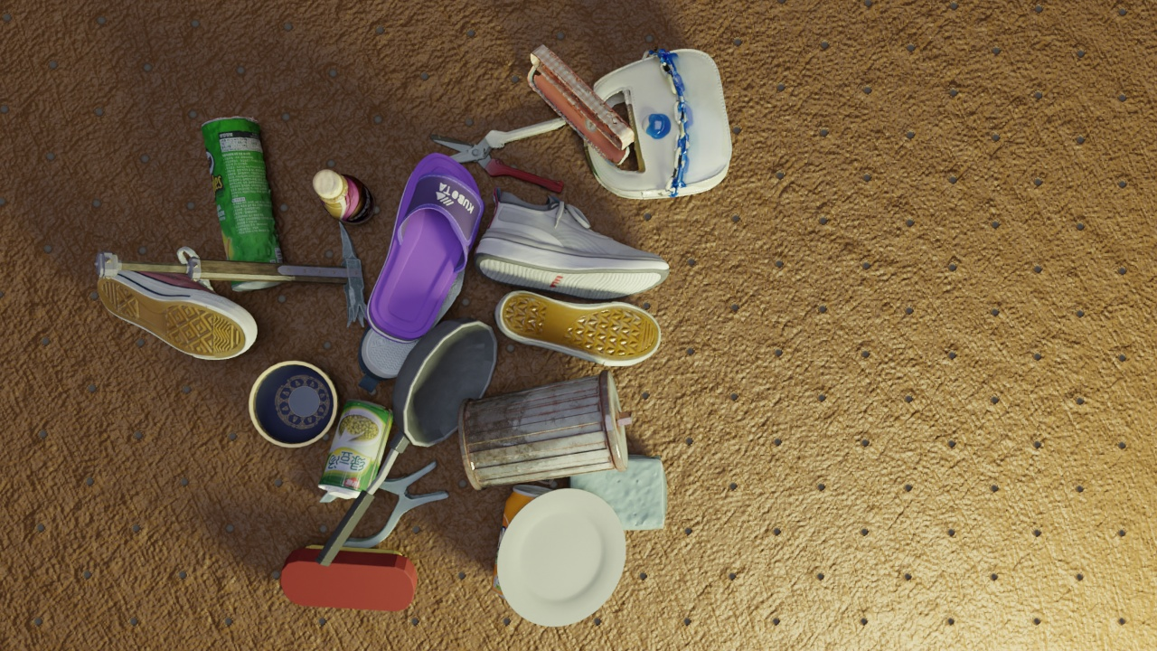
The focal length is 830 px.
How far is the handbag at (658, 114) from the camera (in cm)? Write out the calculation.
Edges: (658, 49), (658, 198)
True span parallel to the image plane ≈ 20.1 cm
Apparent span = 198 − 49 = 149 px
Distance = focal length × true span ÷ apparent span = 830 × 20.1 ÷ 149 = 112.0 cm
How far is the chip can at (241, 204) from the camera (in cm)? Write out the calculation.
Edges: (228, 117), (260, 289)
True span parallel to the image plane ≈ 23.2 cm
Apparent span = √((260 − 228)² + (289 − 117)²) = 175 px
Distance = focal length × true span ÷ apparent span = 830 × 23.2 ÷ 175 = 110.0 cm
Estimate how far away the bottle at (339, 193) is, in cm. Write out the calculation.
Edges: (318, 170), (367, 220)
True span parallel to the image plane ≈ 8.9 cm
Apparent span = √((367 − 318)² + (220 − 170)²) = 70 px
Distance = focal length × true span ÷ apparent span = 830 × 8.9 ÷ 70 = 105.5 cm
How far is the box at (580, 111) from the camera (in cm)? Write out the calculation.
Edges: (529, 57), (628, 154)
True span parallel to the image plane ≈ 18.5 cm
Apparent span = √((628 − 529)² + (154 − 57)²) = 139 px
Distance = focal length × true span ÷ apparent span = 830 × 18.5 ÷ 139 = 110.5 cm
